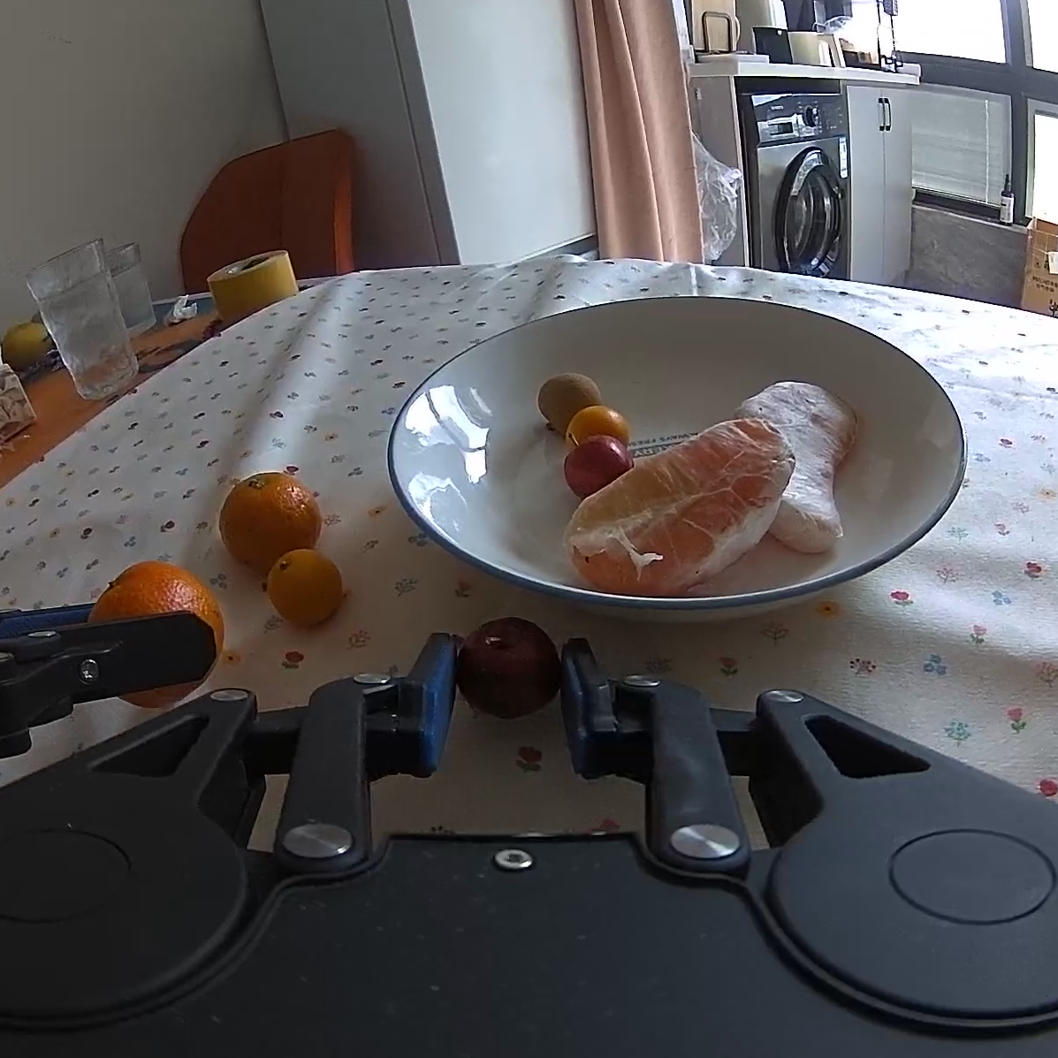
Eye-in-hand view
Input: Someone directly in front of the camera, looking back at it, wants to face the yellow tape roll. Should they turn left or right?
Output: right
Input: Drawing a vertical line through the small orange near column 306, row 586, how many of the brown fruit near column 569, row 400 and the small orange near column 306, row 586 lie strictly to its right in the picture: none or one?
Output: one
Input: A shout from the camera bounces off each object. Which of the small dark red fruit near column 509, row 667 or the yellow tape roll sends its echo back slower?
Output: the yellow tape roll
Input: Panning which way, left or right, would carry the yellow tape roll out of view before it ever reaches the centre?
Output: right
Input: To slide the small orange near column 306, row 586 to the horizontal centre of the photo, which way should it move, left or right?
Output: right
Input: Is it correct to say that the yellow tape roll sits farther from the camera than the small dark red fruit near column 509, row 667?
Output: yes
